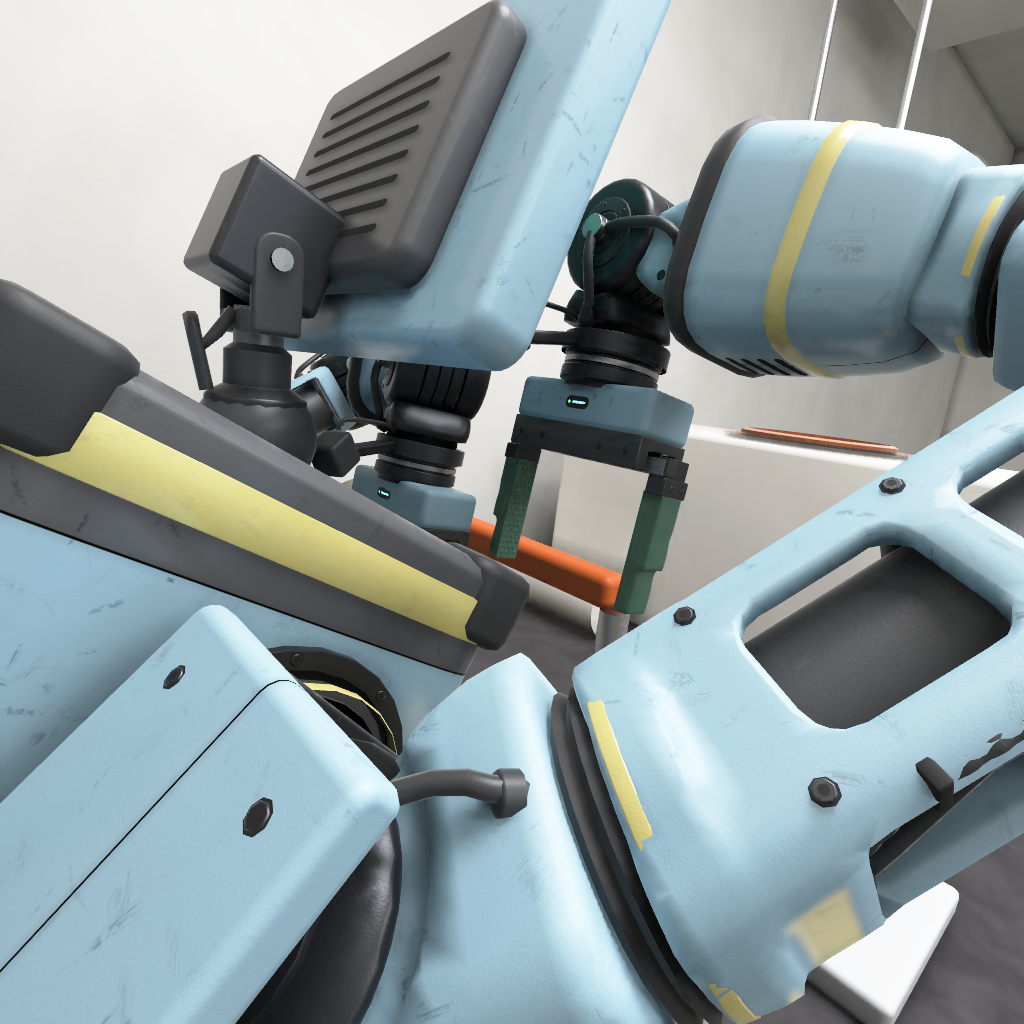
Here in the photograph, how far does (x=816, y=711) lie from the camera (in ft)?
0.473

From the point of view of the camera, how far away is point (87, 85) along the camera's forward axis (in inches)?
29.05

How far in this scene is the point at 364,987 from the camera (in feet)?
0.426

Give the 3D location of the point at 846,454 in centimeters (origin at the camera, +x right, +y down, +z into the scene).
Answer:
(46.8, -8.0, 86.0)

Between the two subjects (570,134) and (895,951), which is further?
(895,951)

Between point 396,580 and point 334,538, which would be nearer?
point 334,538

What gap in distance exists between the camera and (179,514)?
0.198 meters

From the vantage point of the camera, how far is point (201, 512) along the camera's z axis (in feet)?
0.662

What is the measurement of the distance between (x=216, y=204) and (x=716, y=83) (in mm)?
1569

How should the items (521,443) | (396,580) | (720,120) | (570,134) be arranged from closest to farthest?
(396,580) < (570,134) < (521,443) < (720,120)

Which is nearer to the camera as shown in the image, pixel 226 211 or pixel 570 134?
pixel 570 134

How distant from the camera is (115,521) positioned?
0.614 feet

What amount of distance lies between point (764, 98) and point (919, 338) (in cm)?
175.4

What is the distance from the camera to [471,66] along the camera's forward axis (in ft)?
1.004

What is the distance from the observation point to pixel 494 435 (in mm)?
1275

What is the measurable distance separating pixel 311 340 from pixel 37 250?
585mm

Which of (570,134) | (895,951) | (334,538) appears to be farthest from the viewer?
(895,951)

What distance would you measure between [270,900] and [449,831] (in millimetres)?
48

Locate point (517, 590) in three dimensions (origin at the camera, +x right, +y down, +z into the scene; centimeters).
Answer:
(0.3, 3.9, 30.6)

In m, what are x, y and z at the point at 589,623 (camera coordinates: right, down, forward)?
(0.127, 0.183, 1.010)

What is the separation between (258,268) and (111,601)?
207 millimetres

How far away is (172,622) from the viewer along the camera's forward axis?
0.205 metres

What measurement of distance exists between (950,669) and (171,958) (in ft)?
0.547
